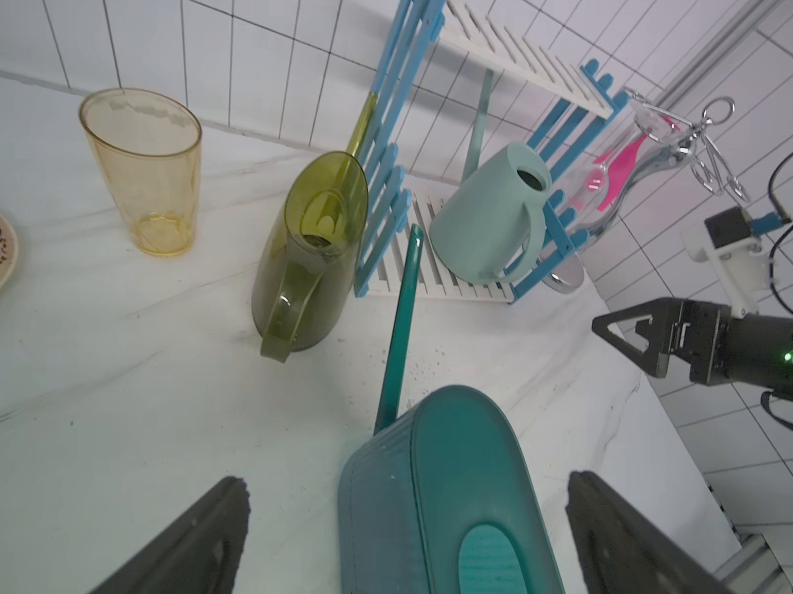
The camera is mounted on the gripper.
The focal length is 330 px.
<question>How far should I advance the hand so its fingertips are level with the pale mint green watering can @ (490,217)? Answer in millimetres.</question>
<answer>About 389 millimetres</answer>
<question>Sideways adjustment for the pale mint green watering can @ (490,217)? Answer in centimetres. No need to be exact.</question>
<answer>Right 14 centimetres</answer>
